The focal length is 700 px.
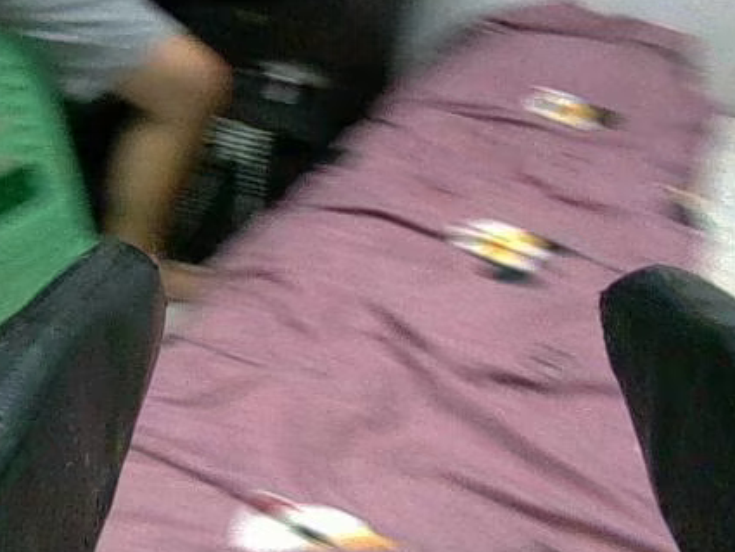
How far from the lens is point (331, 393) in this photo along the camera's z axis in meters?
0.557

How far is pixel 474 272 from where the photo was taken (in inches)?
29.43

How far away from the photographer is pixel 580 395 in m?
0.598

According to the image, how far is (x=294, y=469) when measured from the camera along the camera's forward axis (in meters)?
0.486

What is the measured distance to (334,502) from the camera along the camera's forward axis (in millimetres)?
463

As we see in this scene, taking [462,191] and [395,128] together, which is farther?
[395,128]

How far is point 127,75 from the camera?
0.981 m

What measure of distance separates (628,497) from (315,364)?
250 millimetres

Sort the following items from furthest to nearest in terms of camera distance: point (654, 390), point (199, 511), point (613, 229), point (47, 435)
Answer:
point (613, 229) → point (199, 511) → point (654, 390) → point (47, 435)

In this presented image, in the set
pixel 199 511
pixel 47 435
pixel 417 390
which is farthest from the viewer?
pixel 417 390

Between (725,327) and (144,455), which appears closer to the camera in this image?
(725,327)

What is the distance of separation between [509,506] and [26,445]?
0.466 meters

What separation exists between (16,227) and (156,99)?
271 millimetres

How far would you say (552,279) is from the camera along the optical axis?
747mm

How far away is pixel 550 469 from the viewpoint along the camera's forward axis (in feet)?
1.706

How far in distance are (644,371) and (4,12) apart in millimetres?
988

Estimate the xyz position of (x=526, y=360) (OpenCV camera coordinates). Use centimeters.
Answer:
(13.7, 7.4, 62.7)

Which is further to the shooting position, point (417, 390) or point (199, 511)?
point (417, 390)

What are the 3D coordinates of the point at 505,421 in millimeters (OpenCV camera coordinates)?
(105, 112, 556)

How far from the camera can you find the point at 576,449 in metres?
0.542

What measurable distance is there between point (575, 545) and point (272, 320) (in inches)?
11.89

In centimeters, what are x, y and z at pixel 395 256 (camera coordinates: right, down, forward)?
(2.8, -2.0, 74.8)
